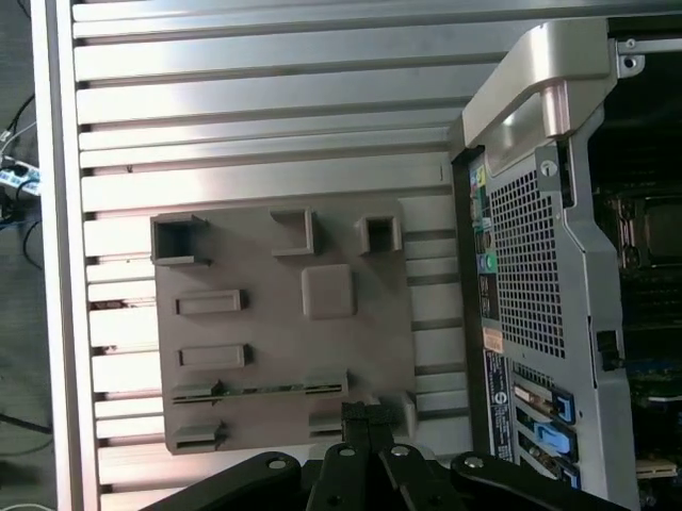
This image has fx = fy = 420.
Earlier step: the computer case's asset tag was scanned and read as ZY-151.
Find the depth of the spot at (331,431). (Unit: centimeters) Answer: Roughly 34.8 cm.
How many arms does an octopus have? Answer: An octopus has eight arms.
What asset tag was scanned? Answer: The scanned asset tag was ZY-151.
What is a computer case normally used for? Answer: It holds and protects the internal parts of a computer.
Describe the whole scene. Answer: A flat grey plate with several raised holders and a square block sits on a slatted metal surface. To its right is an open computer case with a perforated grey panel and blue latches. A black gripper reaches in from the bottom, and cables lie on the dark floor at the left.
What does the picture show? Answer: It shows a grey plate with raised holders on a slatted metal table, next to an open computer case, with a black gripper at the bottom edge.
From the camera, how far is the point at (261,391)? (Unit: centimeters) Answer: I'd say 35.7 cm.
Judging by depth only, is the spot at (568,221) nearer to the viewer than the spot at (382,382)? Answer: Yes
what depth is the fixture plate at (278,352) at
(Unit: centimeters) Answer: Depth: 36.2 cm.
